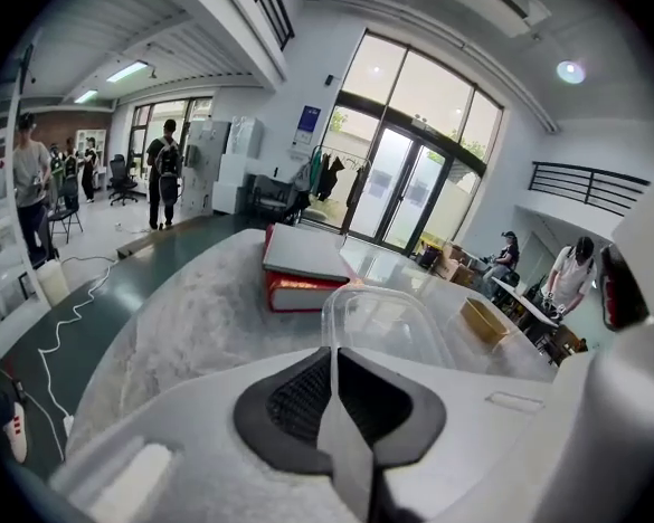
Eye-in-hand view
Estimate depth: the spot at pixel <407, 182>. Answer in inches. 118.0
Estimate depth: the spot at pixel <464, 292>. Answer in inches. 25.4
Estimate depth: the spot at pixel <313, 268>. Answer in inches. 11.4
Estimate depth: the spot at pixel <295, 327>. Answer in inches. 9.9
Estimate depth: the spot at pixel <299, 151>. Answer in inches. 103.5
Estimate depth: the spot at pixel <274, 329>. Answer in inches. 9.3
